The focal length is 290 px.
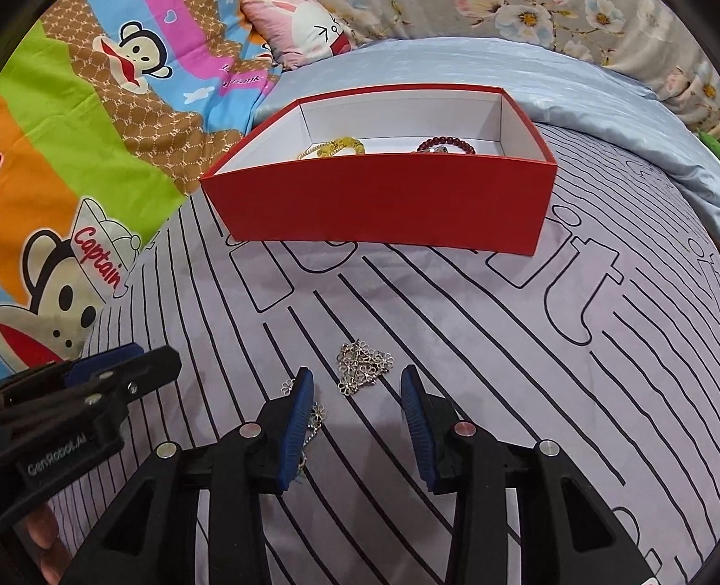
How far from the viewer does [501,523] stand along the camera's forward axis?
4.0cm

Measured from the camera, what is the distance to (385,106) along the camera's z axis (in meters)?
0.261

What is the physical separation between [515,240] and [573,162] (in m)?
0.179

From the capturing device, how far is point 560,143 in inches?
9.58

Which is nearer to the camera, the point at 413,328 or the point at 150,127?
the point at 413,328

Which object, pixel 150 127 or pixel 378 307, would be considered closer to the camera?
pixel 378 307

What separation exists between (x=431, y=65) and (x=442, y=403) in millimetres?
605

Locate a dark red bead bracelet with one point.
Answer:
(444, 140)

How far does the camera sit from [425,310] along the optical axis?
0.152m

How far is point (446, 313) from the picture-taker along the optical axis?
14.8 cm

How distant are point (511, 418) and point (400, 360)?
62mm

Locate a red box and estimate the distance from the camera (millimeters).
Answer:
(380, 201), 157 millimeters

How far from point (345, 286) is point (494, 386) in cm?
10.0

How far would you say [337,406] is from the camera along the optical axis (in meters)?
0.129

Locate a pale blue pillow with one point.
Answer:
(565, 71)

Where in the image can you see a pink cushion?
[306,32]

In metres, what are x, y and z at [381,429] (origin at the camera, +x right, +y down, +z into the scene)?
(0.010, 0.061, 0.119)

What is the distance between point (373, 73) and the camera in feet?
1.375

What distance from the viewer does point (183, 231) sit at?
255mm

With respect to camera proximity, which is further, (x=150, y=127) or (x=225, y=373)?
(x=150, y=127)

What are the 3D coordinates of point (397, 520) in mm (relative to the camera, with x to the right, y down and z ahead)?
(16, 95, 92)

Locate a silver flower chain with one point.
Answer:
(364,366)
